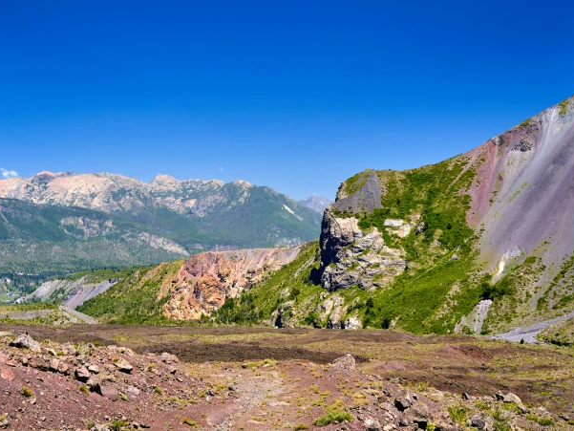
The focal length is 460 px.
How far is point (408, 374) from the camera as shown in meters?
54.3

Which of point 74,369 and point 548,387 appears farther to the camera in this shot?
point 548,387

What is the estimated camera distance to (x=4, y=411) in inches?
744

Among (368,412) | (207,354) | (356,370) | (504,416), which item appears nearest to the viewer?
(368,412)

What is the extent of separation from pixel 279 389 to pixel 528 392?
1087 inches

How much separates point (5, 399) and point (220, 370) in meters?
30.6

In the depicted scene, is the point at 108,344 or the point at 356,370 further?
the point at 108,344

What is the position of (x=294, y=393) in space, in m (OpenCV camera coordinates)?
(0.50, 14.02, 36.15)

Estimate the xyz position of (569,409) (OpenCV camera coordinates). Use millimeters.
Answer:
(24375, 16977, 42553)

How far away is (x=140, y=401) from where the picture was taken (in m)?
27.0

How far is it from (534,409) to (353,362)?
15.7 meters

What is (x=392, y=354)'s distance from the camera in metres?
70.3

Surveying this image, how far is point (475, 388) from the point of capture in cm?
4816

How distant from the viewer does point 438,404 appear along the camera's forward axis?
1432 inches

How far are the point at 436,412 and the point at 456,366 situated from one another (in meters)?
32.5

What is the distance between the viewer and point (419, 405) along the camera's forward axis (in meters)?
31.8

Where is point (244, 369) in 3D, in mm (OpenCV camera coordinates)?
(-4606, 16566, 48746)

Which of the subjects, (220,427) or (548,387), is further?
(548,387)

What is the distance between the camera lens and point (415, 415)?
29.9m

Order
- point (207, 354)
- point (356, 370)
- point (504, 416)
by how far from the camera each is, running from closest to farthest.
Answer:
1. point (504, 416)
2. point (356, 370)
3. point (207, 354)

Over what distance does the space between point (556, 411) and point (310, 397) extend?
2262cm

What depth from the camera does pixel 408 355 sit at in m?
69.0

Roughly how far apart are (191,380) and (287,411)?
8.43 meters
